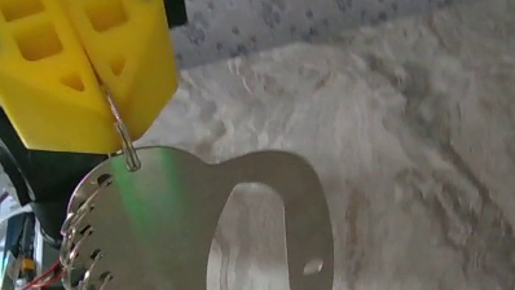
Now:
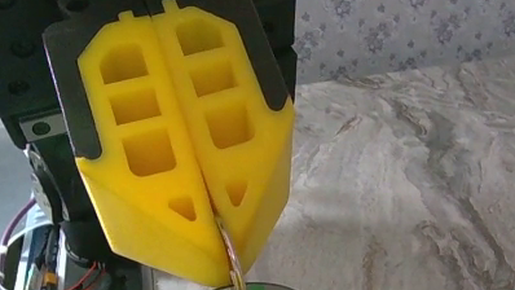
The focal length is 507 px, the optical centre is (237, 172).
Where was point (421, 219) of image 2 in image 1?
[402, 167]
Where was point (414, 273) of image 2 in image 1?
[399, 220]
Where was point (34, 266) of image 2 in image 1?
[10, 254]
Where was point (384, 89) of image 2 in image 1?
[357, 44]
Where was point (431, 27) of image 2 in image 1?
out of view
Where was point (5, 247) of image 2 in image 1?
out of view
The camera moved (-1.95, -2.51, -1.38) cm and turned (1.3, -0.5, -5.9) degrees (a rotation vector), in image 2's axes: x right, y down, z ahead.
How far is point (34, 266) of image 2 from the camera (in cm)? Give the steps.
Match in image 1: (10, 254)
Lens distortion: small
With the camera's turn undone = (10, 254) rotated by (-1.3, 0.5, 5.9) degrees = (7, 242)
Disparity in x = 7 − 34 = -27 px
Pixels from centre = 7 − 237 = -230 px
Depth = (focal length × move right − pixels from centre × move ahead) / disparity = (507 × (-1.95) − (-230) × (-1.38)) / (-27) = (-988.65 − 317.4) / (-27) = -1306.05 / (-27) = 48.4 cm
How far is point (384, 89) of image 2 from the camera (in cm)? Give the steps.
Match in image 1: (357, 44)
Lens distortion: small
With the camera's turn undone = (357, 44) rotated by (-1.3, 0.5, 5.9) degrees = (373, 69)
Disparity in y = 69 − 89 = -20 px
Pixels from centre = 69 − 172 = -103 px
Depth = (focal length × move down − pixels from centre × move ahead) / disparity = (507 × (-2.51) − (-103) × (-1.38)) / (-20) = (-1272.57 − 142.14) / (-20) = -1414.71 / (-20) = 70.7 cm
